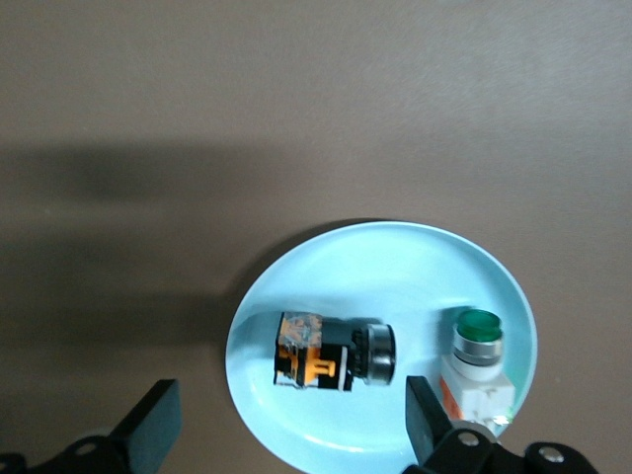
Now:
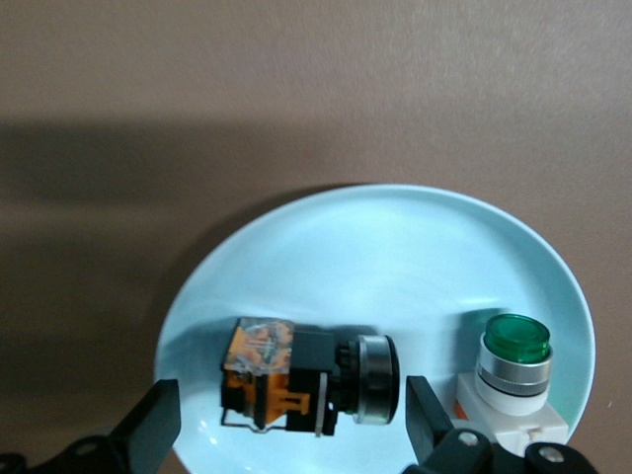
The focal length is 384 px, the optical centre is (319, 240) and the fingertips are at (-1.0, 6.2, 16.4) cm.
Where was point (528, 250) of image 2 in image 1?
[485, 264]
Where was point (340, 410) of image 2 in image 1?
[355, 375]
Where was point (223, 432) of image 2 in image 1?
[274, 390]
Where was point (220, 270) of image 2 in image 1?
[272, 278]
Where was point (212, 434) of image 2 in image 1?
[261, 395]
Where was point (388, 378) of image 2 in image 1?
[388, 353]
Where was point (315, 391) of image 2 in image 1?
[339, 360]
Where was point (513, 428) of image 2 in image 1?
[475, 388]
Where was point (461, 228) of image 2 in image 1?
[439, 248]
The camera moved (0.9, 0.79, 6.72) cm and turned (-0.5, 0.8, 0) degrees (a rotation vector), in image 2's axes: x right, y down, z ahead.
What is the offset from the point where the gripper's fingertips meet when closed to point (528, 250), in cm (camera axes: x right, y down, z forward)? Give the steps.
Same point in image 1: (485, 264)
Lens distortion: small
Without the rotation = (485, 264) rotated by (0.5, -0.8, 0) degrees = (479, 261)
Disparity in x = 479 − 528 = -49 px
Pixels from centre = 479 − 319 = 160 px
Depth = (focal length × move right − pixels from centre × move ahead) / disparity = (384 × 0.9 − 160 × 6.72) / (-49) = (345.6 − 1075.2) / (-49) = -729.6 / (-49) = 14.9 cm
Right of the camera = (x − centre x) × depth / focal length = (528 − 319) × 14.9 / 384 = 8.1 cm
Down from the camera = (y − centre y) × depth / focal length = (250 − 240) × 14.9 / 384 = 0.4 cm
Offset = (right, down, depth) − fingertips = (8.1, 0.4, 14.9) − (-1.0, 6.2, 16.4) = (9.1, -5.8, -1.5) cm
If I closed now, would that point be between the fingertips? no
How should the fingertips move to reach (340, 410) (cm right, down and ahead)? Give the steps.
Same point in image 1: (355, 375)
Lens distortion: small
Without the rotation = (355, 375) rotated by (0.5, -0.8, 0) degrees = (349, 371)
Disparity in y = 371 − 410 = -39 px
Pixels from centre = 371 − 240 = 131 px
Depth = (focal length × move down − pixels from centre × move ahead) / disparity = (384 × 0.79 − 131 × 6.72) / (-39) = (303.36 − 880.32) / (-39) = -576.96 / (-39) = 14.8 cm
Right of the camera = (x − centre x) × depth / focal length = (340 − 319) × 14.8 / 384 = 0.8 cm
Down from the camera = (y − centre y) × depth / focal length = (410 − 240) × 14.8 / 384 = 6.6 cm
Offset = (right, down, depth) − fingertips = (0.8, 6.6, 14.8) − (-1.0, 6.2, 16.4) = (1.8, 0.4, -1.6) cm
If I closed now, would that point be between the fingertips? yes
